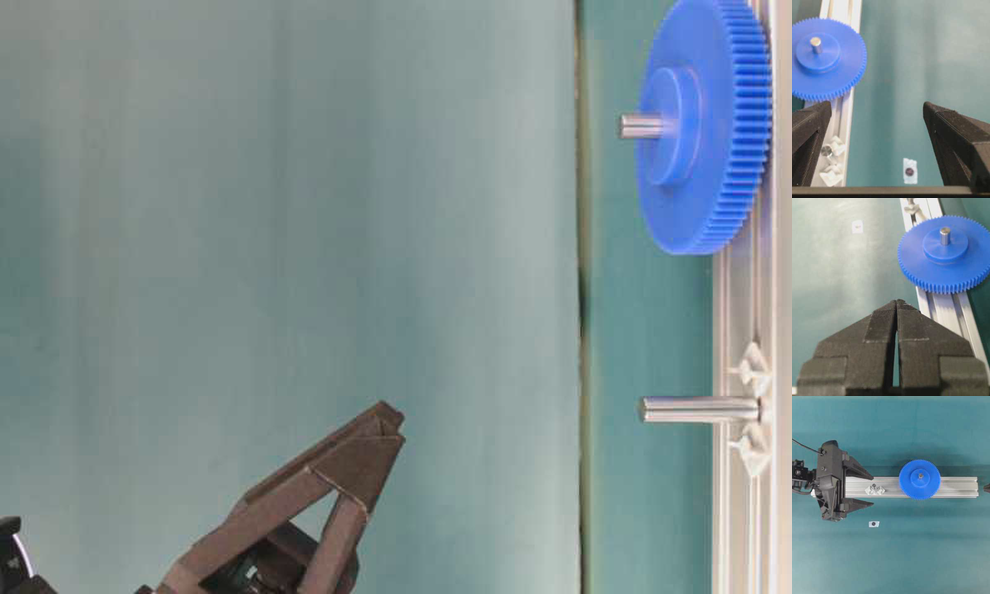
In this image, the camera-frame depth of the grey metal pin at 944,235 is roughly 11.9 in.
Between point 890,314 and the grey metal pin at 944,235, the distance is 7.8 in.
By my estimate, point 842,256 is 16.7 in from the camera.
